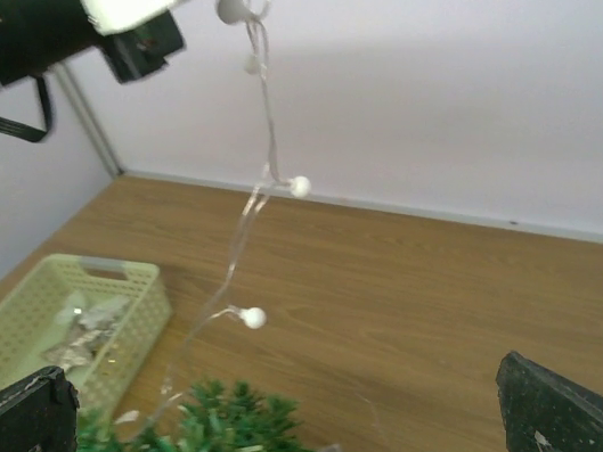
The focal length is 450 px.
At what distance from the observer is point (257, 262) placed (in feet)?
2.227

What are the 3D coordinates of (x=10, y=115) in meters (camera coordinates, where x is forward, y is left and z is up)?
(0.788, 0.529, 0.201)

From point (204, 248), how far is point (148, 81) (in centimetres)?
32.4

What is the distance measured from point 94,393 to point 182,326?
0.151 meters

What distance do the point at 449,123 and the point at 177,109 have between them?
47.6 cm

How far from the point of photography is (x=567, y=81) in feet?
1.682

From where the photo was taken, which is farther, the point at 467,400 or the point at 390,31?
the point at 390,31

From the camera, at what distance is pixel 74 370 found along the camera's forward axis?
1.875 feet

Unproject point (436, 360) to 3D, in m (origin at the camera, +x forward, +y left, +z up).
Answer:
(0.505, -0.152, -0.152)

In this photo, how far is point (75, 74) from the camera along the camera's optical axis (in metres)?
0.854

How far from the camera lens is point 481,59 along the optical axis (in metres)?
0.535

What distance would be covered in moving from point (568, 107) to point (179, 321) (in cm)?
56.0

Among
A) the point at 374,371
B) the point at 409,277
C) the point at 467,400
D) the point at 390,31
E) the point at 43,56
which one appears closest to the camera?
the point at 43,56

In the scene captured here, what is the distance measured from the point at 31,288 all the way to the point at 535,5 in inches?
28.48

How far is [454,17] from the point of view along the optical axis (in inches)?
20.30

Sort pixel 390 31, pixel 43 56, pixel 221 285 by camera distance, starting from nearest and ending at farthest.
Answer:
pixel 43 56
pixel 390 31
pixel 221 285

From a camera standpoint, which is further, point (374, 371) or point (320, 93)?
point (320, 93)

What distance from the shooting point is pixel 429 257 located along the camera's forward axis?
62.3 cm

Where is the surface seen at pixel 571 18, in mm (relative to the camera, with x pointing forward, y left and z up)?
(472, -279, 214)

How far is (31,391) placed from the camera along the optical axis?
0.078 m

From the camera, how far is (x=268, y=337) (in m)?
0.569

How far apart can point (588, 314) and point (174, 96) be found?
27.52 inches

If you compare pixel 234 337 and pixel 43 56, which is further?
pixel 234 337
